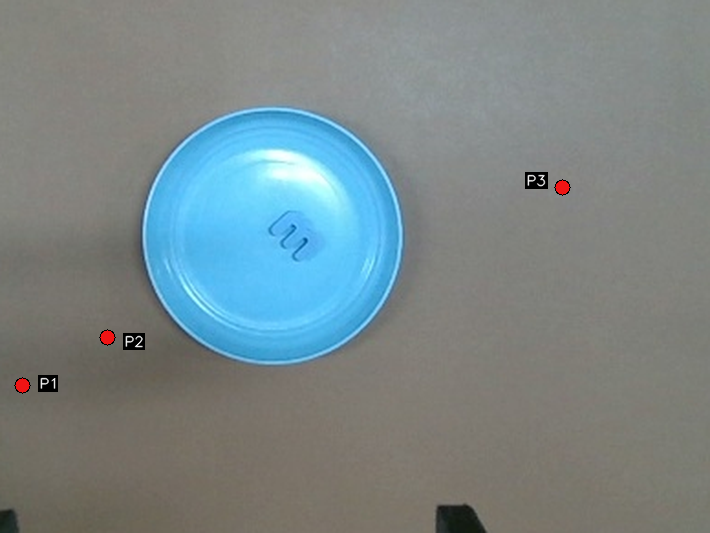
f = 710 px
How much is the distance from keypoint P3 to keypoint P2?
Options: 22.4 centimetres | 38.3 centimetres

38.3 centimetres

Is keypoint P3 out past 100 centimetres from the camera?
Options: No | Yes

No

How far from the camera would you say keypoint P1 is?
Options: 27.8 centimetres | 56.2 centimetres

56.2 centimetres

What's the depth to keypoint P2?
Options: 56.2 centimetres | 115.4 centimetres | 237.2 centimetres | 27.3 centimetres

56.2 centimetres

